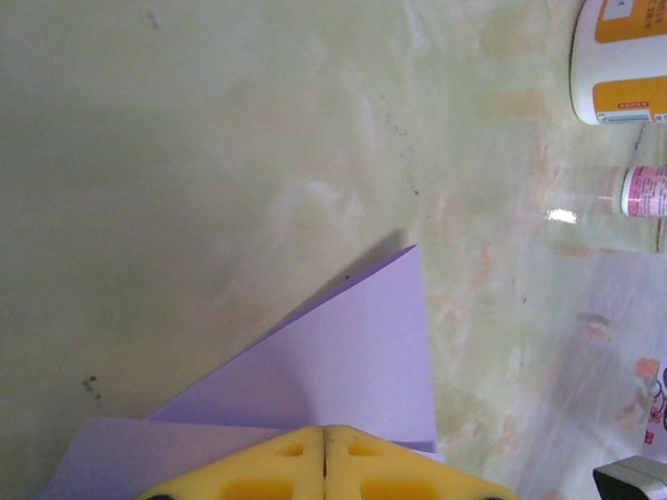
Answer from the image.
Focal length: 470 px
[request] in gripper-cam coordinates, is the white bottle at pixel (637, 47) an up move or a down move?
[reply] Up
[request] How far away from the fingertips is the orange label at pixel (661, 98)?
[reply] 16.2 centimetres
[request] How far must the end effector move forward until its tips are level with the smaller bottle at pixel (656, 191)?
[reply] 18.0 centimetres
[request] How far should you strafe to line up with the white bottle at pixel (637, 47)?
[reply] Right 10.4 centimetres
